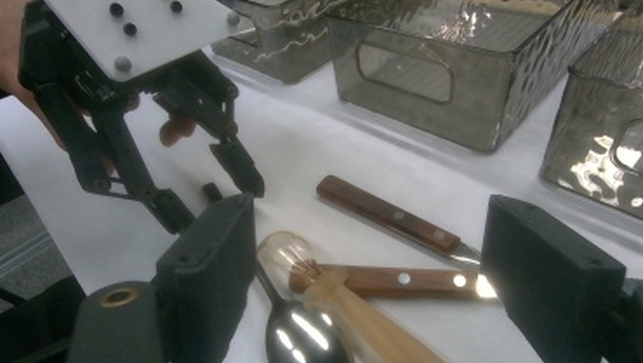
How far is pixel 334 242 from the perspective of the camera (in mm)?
230

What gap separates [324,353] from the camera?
0.171 m

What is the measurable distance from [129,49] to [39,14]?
0.120ft

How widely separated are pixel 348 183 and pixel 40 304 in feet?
0.888

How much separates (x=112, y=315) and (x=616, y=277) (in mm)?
84

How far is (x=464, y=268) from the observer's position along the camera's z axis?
0.659ft

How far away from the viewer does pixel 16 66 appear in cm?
17.5

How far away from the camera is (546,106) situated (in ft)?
0.969

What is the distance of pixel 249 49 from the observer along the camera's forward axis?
397mm

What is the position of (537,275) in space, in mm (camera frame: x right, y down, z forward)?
(44, 19, 74)

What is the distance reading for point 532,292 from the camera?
76 millimetres

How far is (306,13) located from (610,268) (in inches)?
13.60

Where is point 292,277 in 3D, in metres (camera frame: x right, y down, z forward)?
(-0.015, 0.052, 0.204)

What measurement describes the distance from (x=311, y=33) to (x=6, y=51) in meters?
0.250

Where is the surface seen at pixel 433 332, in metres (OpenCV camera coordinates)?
(0.055, 0.074, 0.180)

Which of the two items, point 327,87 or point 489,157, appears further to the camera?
point 327,87

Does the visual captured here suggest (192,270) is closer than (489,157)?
Yes

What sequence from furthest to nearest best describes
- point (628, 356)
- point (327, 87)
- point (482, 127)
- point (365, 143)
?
point (327, 87) > point (365, 143) > point (482, 127) > point (628, 356)

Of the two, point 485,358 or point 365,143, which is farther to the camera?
point 365,143

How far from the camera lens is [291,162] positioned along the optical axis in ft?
0.963

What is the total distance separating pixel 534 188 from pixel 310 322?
0.165m

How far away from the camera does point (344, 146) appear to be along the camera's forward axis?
29.7 centimetres

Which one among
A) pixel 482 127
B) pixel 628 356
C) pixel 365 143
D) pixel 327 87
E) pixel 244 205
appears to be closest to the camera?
pixel 628 356
